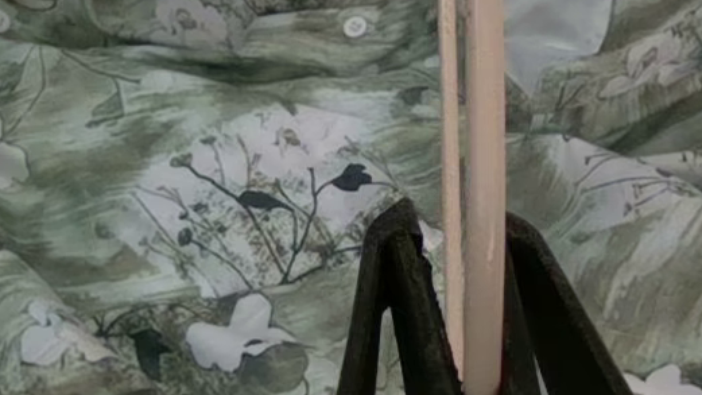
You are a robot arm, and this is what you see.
From where this photo was taken, how far away is the spot at pixel (301, 45)?

about 44.7cm

If I'm looking through this camera, how far away is the spot at pixel (170, 221)?

about 40.2cm

What depth would a depth sensor at the camera report for the spot at pixel (286, 228)?

about 39.3cm

How far is the spot at pixel (200, 73) located from the spot at pixel (295, 221)?

about 10.3cm

What is the depth value of the spot at pixel (150, 223)?

about 40.5cm

Range to the spot at pixel (200, 73)?

about 44.6cm

